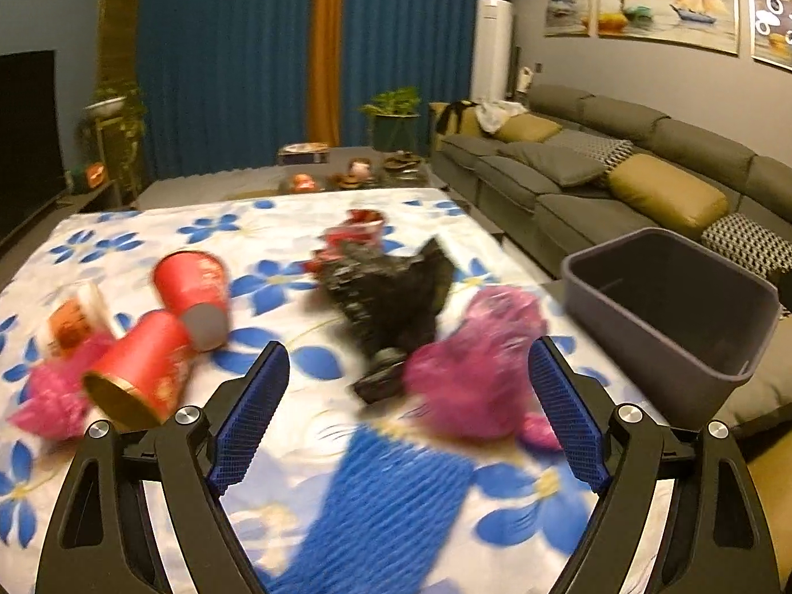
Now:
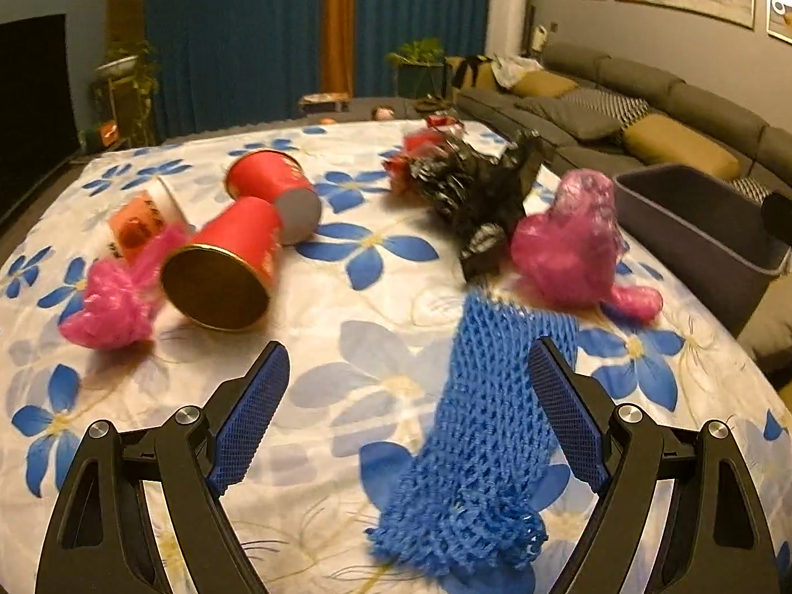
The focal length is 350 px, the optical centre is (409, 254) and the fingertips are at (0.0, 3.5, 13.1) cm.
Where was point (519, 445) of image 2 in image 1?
[374, 589]
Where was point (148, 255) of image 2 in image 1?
[78, 360]
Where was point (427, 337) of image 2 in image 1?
[309, 469]
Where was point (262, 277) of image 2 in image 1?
[154, 406]
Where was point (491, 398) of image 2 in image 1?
[354, 541]
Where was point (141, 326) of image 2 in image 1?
[73, 426]
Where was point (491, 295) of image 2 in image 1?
[385, 425]
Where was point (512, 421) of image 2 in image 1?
[371, 566]
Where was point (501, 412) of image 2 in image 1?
[362, 556]
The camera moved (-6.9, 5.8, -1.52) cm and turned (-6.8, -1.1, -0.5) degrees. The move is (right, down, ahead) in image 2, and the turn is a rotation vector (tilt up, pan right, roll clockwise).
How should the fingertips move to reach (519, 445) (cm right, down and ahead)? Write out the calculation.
Same point in image 1: (374, 589)
Lens distortion: too large to triangulate
Depth ≈ 14.1 cm
Right of the camera ≈ 5.2 cm
Down from the camera ≈ 9.0 cm
From the fingertips = (right, down, depth) − fingertips = (5.2, 9.0, 14.1) − (0.0, 3.5, 13.1) = (5.2, 5.5, 1.0) cm
Between the fingers? no
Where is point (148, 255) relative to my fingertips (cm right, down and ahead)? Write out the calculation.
Same point in image 1: (78, 360)
Lens distortion: too large to triangulate
Depth ≈ 19.7 cm
Right of the camera ≈ -18.6 cm
Down from the camera ≈ 0.1 cm
From the fingertips = (right, down, depth) − fingertips = (-18.6, 0.1, 19.7) − (0.0, 3.5, 13.1) = (-18.6, -3.4, 6.6) cm
Between the fingers? no
